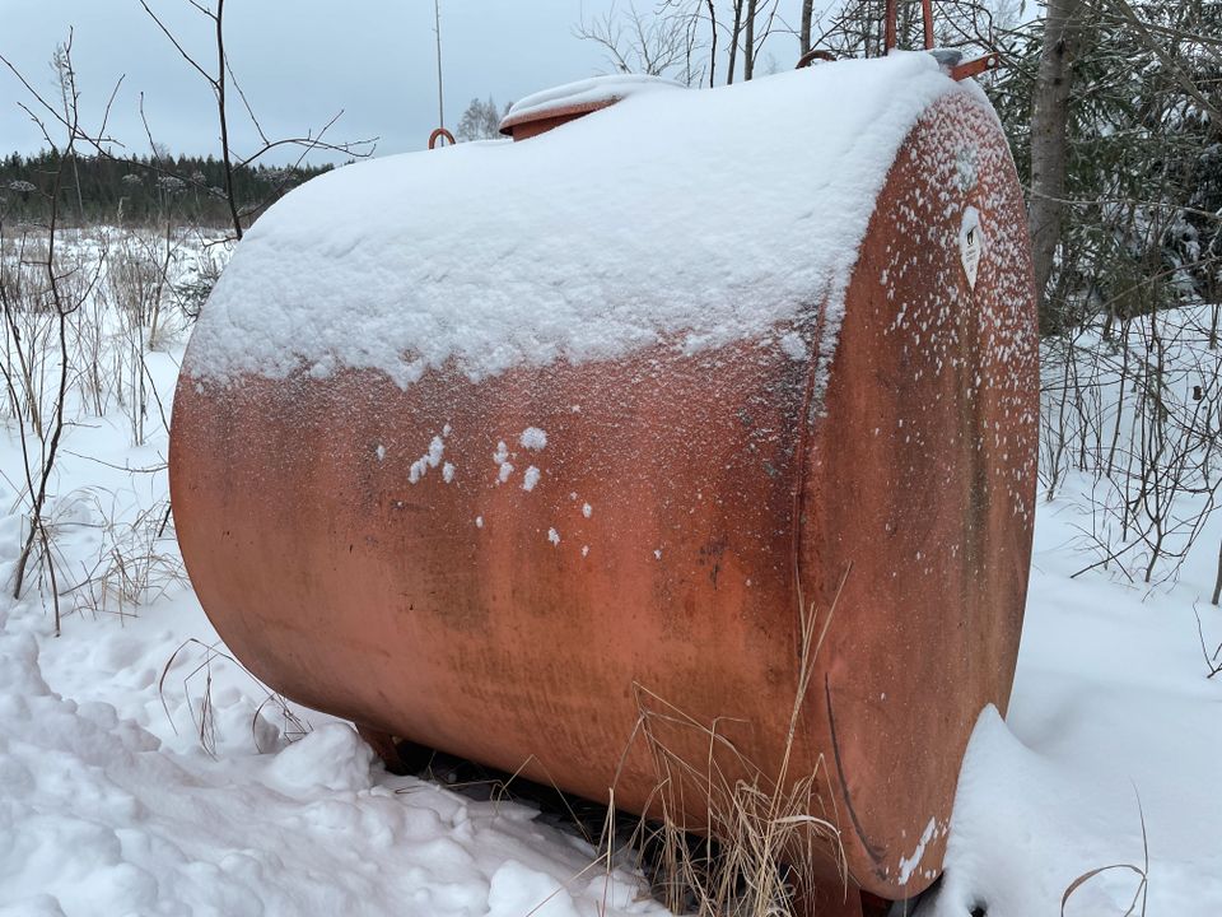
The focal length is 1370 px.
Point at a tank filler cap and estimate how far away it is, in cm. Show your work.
Position in the image: (575, 102)
Opposite edges: (500, 124), (680, 83)
Apparent size = √((680 - 500)² + (124 - 83)²) = 185 px
Physical size ≈ 45.3 cm
Distance = focal length × physical size / apparent size = 1370 × 45.3 / 185 = 335.5 cm
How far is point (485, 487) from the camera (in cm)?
293.9
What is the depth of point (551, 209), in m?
2.999
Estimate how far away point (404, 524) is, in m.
3.077
